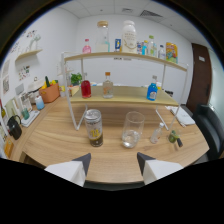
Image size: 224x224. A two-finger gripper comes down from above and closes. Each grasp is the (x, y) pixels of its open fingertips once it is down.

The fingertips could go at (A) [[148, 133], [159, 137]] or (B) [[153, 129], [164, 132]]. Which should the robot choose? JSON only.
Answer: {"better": "B", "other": "misses"}

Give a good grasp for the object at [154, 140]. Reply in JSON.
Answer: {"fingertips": [[152, 128], [164, 132]]}

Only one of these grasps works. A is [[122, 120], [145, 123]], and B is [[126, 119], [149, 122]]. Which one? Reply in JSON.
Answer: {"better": "A", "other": "blocked"}

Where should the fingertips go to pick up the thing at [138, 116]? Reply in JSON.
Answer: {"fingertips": [[121, 122], [146, 127]]}

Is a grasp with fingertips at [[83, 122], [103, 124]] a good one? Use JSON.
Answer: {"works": true}

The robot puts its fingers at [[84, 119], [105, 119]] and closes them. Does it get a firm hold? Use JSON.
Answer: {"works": true}

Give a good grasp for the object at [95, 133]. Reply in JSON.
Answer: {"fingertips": [[82, 123], [104, 119]]}

